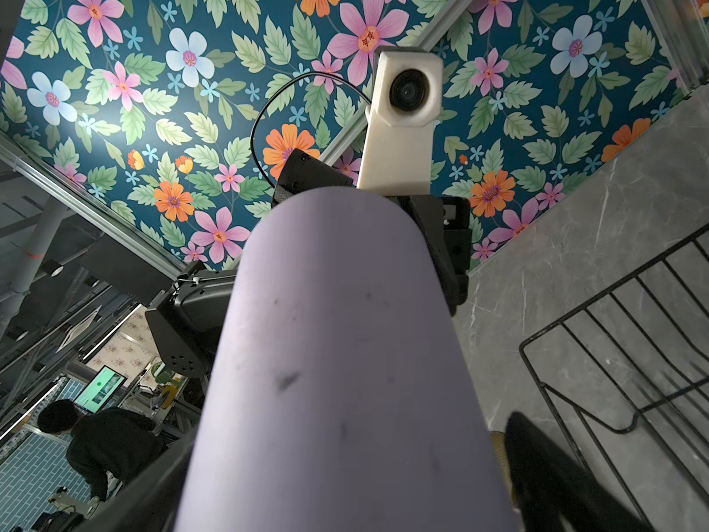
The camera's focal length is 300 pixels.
1. is the spot at pixel <38, 84> closer than 500 millimetres to the camera
Answer yes or no.
No.
2. is the spot at pixel <101, 217> closer than 300 millimetres to the camera
Answer yes or no.
No.
3. is the spot at pixel <239, 33> closer than 300 millimetres to the camera
Answer yes or no.
No.
